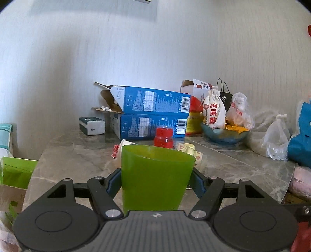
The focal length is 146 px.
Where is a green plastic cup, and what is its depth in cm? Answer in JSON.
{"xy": [155, 178], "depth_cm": 10.5}
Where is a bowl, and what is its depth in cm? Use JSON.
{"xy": [225, 133], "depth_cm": 52.8}
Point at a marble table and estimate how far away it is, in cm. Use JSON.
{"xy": [242, 168], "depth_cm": 35.6}
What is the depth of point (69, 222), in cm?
4.7
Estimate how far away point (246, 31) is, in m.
0.69
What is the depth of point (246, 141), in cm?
55.8
